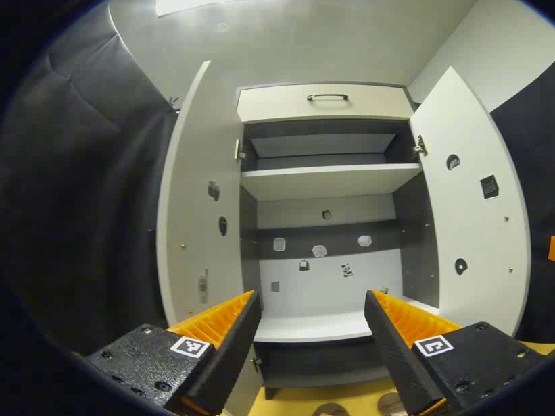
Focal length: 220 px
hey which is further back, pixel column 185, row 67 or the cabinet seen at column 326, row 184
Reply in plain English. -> Pixel column 185, row 67 is farther.
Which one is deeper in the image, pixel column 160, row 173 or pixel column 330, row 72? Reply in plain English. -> It would be pixel column 330, row 72.
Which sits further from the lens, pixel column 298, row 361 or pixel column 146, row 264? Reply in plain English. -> That's pixel column 146, row 264.
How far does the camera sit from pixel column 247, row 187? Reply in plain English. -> About 60.2 cm.
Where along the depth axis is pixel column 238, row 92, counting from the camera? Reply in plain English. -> It's 57.8 cm away.
